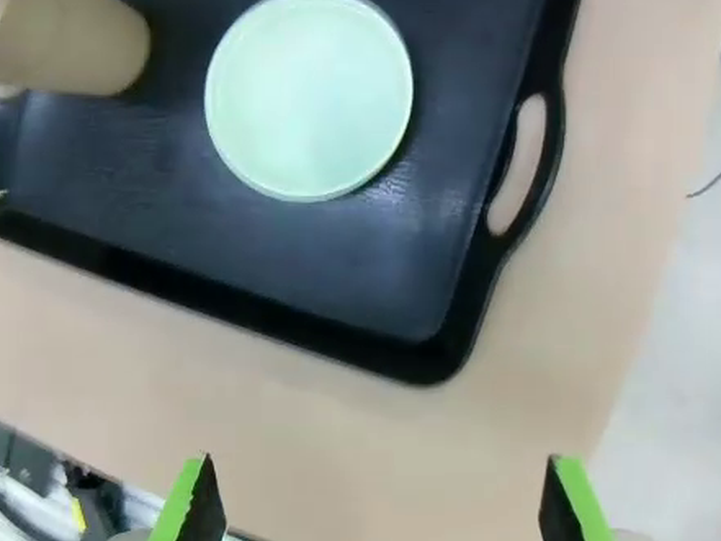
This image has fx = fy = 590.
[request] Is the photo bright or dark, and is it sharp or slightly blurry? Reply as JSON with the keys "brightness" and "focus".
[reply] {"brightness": "bright", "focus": "slightly blurry"}
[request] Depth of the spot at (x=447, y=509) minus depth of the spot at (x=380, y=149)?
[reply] That's about 0.082 m.
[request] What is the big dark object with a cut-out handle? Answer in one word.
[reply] Tray
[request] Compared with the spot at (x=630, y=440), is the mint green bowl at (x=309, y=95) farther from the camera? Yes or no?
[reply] No
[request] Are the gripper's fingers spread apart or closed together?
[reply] The gripper's fingers are spread apart.
